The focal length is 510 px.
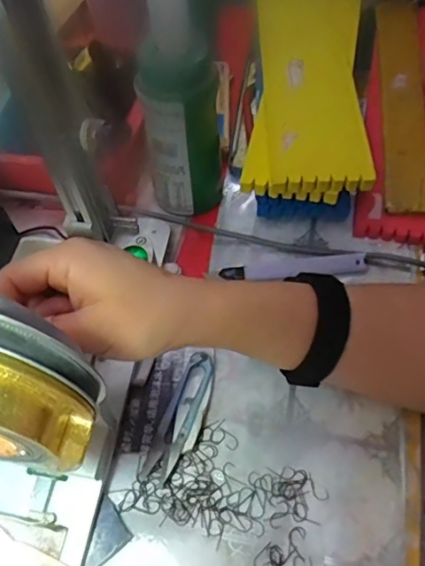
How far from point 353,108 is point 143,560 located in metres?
0.383

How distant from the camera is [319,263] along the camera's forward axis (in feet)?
1.447

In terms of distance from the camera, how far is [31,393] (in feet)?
0.708

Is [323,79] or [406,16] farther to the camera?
[406,16]

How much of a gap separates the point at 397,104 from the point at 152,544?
1.459 ft

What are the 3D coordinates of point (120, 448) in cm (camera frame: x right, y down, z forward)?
(-6.6, 11.9, 35.6)

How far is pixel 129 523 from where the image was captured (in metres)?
0.336

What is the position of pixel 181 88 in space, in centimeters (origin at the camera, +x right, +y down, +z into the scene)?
(-2.4, -14.4, 38.8)

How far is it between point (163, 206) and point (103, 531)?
285 millimetres

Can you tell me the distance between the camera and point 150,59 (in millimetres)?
378

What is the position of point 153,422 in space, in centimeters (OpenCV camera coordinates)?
(-4.4, 10.3, 37.0)

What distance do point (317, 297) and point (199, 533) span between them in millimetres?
174

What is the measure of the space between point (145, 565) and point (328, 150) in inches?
13.02

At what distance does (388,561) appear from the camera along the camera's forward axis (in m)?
0.319

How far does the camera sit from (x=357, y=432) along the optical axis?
0.365 metres

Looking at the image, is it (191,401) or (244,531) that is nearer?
(244,531)

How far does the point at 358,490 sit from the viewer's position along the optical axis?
34.3cm

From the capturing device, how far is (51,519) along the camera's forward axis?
0.319 metres

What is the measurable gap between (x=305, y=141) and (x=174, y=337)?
0.223 meters

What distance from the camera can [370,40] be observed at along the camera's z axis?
549mm

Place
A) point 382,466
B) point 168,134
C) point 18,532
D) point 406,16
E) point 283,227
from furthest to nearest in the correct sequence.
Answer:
1. point 406,16
2. point 283,227
3. point 168,134
4. point 382,466
5. point 18,532

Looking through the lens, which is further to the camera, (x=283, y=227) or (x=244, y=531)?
(x=283, y=227)

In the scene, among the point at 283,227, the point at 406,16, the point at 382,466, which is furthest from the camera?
the point at 406,16
